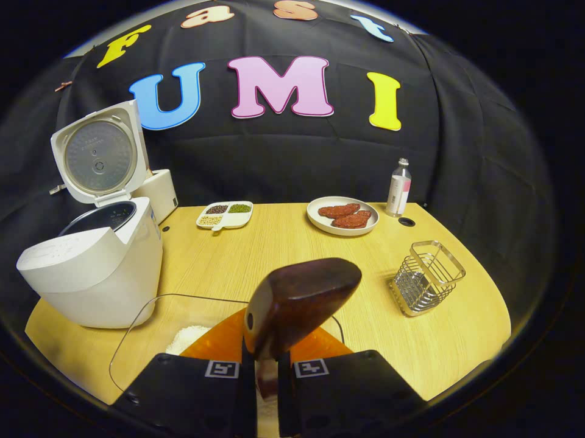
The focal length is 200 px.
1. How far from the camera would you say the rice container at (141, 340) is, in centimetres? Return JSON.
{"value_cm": 17.3}
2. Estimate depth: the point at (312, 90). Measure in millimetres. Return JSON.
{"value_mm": 560}
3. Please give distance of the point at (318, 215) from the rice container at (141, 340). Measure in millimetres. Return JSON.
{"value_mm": 545}
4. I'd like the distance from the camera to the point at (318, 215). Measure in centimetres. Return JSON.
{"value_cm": 56.6}
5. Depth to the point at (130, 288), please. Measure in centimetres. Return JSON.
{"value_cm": 18.1}
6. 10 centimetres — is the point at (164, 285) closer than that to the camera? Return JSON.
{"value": false}
